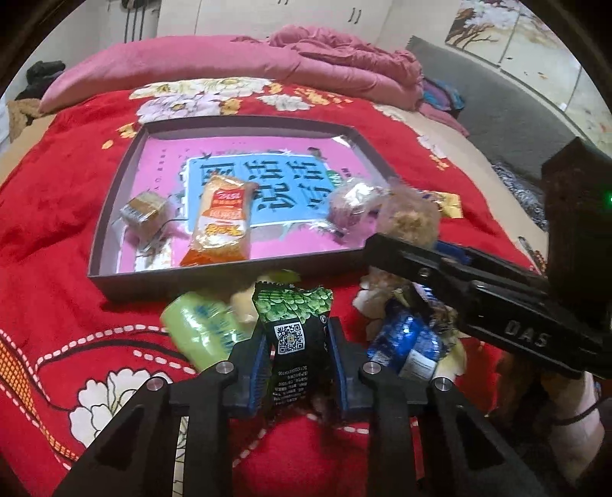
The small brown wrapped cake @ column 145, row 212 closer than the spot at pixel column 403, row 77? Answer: yep
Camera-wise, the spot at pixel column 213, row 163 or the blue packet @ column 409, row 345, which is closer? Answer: the blue packet @ column 409, row 345
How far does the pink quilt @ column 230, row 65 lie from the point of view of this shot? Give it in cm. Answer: 41.7cm
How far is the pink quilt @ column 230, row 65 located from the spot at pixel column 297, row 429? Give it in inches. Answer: 27.1in
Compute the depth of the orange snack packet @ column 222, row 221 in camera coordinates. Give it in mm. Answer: 162mm
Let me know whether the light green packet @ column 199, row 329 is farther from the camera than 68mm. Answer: yep
